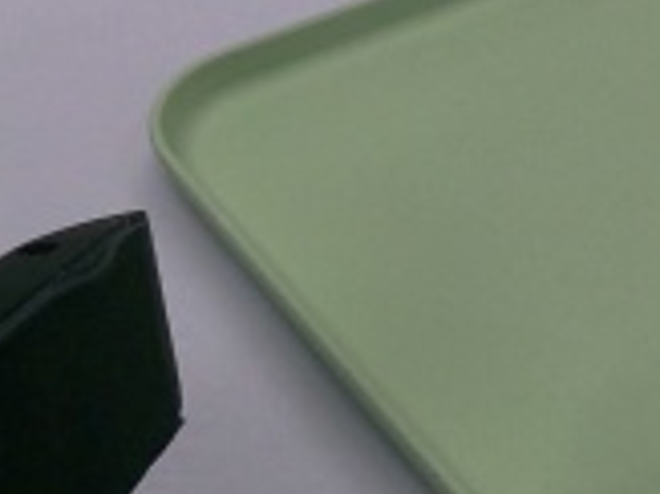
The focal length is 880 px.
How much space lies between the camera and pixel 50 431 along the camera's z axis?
0.254 feet

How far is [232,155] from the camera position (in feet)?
0.844

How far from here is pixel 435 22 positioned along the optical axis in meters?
0.295

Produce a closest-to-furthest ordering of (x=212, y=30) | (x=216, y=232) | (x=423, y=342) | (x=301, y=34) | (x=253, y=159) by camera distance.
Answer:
1. (x=423, y=342)
2. (x=216, y=232)
3. (x=253, y=159)
4. (x=301, y=34)
5. (x=212, y=30)

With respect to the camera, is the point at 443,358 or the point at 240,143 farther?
the point at 240,143

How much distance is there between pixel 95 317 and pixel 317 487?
11.1 centimetres

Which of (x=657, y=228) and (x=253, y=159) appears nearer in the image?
(x=657, y=228)

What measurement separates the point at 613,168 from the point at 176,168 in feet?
0.388

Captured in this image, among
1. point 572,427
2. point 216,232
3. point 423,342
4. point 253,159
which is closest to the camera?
point 572,427

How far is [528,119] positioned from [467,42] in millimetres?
43

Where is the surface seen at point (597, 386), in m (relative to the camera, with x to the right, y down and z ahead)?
(0.060, 0.032, 0.192)

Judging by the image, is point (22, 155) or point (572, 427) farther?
point (22, 155)

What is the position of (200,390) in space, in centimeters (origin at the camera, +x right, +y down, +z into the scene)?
(-2.7, 3.2, 20.5)

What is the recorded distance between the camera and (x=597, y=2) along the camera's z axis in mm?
299

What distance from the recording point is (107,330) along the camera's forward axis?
0.085m

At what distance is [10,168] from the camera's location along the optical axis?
263 millimetres

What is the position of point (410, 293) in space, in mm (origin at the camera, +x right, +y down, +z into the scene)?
(20, 11, 216)

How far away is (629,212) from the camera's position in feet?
0.751

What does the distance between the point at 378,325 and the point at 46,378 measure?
138 mm

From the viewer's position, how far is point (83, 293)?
82 millimetres

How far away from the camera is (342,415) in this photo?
0.196 m

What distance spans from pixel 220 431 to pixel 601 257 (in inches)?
3.99

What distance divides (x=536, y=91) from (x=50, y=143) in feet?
0.461
